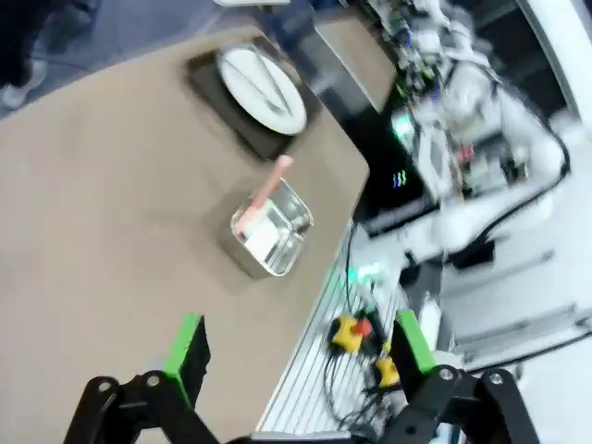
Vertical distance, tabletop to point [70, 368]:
0.0 centimeters
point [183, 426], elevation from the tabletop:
34.2 centimeters
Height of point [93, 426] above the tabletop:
32.5 centimeters
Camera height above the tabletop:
43.2 centimeters
